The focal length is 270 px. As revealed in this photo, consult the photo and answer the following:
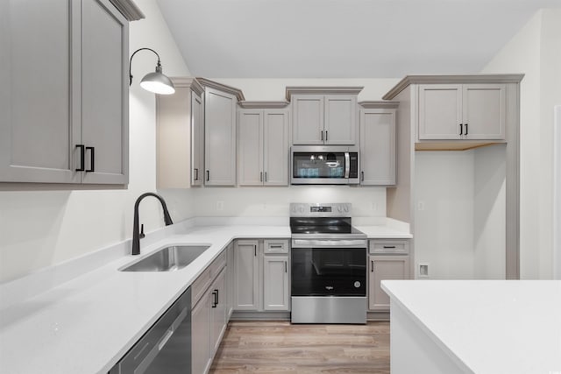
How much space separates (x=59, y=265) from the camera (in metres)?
1.35

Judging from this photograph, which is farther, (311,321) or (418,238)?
(418,238)

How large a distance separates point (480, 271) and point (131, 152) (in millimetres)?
3974

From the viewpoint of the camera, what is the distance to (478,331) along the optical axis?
87cm

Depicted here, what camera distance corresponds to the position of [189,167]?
251cm

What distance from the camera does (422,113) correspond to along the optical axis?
2.77 m

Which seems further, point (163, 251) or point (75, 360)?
point (163, 251)

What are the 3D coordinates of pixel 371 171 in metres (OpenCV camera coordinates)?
(1.06, -0.18, 3.12)

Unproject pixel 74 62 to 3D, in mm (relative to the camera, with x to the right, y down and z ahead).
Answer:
(-754, -455, 979)

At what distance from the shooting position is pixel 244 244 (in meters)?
2.81

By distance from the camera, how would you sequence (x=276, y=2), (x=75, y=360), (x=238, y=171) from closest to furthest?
(x=75, y=360) → (x=276, y=2) → (x=238, y=171)

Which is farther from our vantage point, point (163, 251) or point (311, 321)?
point (311, 321)

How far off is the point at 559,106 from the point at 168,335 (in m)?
3.61

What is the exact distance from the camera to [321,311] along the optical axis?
2750mm

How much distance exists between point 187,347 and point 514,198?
10.6ft

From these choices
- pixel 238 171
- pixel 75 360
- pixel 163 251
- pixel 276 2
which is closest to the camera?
pixel 75 360

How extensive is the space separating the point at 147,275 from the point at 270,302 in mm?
1616

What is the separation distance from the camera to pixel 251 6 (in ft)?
8.78

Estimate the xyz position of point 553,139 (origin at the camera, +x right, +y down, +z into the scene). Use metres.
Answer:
(2.55, -0.44, 2.50)

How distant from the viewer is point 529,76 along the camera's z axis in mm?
2643

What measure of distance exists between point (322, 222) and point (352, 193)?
55 centimetres

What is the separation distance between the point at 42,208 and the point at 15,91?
29.9 inches

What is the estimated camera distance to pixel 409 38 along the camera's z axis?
298cm
